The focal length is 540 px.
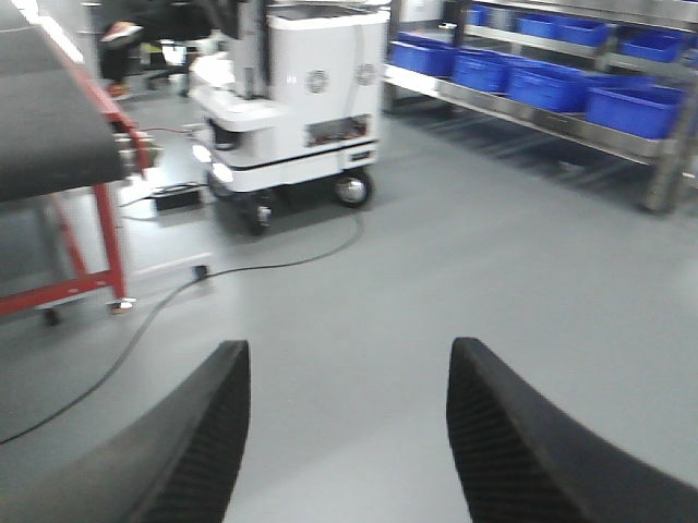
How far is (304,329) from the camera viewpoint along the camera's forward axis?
156.5 centimetres

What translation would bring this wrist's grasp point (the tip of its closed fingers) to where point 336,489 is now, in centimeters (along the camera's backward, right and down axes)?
(-101.1, -2.6, 48.3)

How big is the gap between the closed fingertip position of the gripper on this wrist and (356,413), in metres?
1.246

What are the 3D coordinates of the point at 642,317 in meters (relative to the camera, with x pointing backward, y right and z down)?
(-1.904, 1.029, 0.257)

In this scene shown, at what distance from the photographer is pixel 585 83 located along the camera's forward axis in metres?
2.829

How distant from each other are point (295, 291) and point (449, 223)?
761mm

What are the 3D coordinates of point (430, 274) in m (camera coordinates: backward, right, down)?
(-1.837, 0.278, 0.102)

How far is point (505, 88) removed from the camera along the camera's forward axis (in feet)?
10.424

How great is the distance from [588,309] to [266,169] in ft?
3.870

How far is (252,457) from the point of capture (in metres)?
1.191

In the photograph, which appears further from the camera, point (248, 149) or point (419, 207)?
point (419, 207)

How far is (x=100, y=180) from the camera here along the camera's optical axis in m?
1.038

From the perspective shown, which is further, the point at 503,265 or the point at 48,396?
the point at 503,265

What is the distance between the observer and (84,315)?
1.778 meters

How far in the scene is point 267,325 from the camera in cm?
158.0

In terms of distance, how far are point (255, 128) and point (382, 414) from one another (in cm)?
106.0

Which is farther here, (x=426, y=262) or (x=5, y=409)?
(x=426, y=262)

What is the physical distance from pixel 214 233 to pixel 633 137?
193.3 centimetres

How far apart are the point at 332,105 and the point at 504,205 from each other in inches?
34.78

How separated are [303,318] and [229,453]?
4.998 feet

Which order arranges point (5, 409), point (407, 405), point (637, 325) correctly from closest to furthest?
1. point (407, 405)
2. point (5, 409)
3. point (637, 325)

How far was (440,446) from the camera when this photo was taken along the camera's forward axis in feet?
4.000

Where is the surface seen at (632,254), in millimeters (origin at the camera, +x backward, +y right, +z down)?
(-2291, 1193, 43)

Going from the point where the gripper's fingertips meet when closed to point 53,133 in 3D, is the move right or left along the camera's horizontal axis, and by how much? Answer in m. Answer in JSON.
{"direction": "left", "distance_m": 0.536}

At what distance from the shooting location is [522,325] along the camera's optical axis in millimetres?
1606

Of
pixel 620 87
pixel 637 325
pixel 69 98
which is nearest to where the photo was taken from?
pixel 69 98

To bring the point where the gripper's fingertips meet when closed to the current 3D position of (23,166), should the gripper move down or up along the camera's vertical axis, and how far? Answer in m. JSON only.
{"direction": "up", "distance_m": 0.164}
